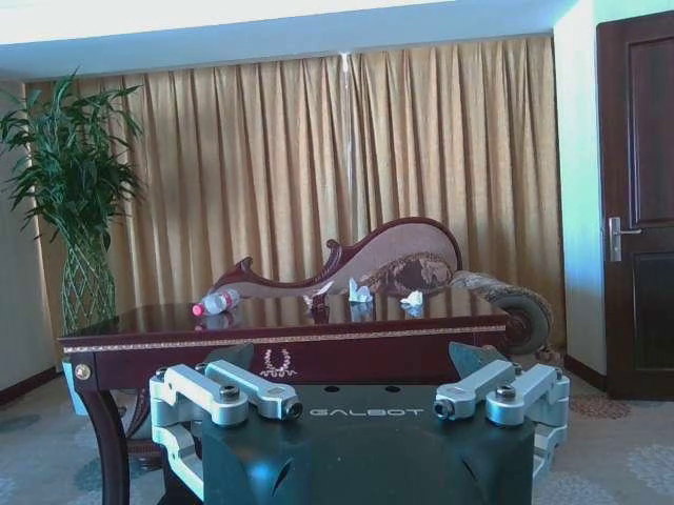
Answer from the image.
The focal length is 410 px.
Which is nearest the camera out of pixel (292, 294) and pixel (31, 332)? pixel (292, 294)
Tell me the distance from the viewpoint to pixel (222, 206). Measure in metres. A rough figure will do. 3.2 meters
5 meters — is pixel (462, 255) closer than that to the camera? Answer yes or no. yes
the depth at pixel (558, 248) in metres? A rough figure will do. 3.1 meters
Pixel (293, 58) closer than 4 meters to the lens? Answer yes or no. yes
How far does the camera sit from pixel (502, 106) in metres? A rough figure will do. 3.1 meters
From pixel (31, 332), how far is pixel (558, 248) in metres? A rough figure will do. 4.1 meters
